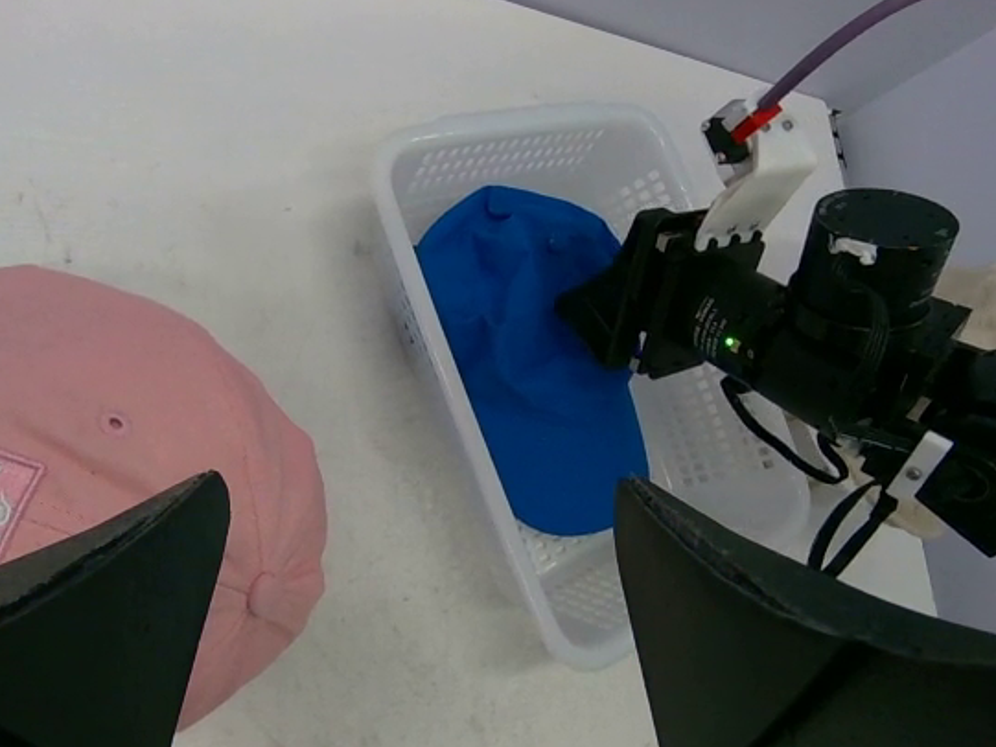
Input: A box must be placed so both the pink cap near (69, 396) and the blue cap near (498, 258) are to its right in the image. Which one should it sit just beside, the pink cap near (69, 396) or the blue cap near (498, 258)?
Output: The pink cap
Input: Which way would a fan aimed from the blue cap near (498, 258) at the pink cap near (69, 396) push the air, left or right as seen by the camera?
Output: Left
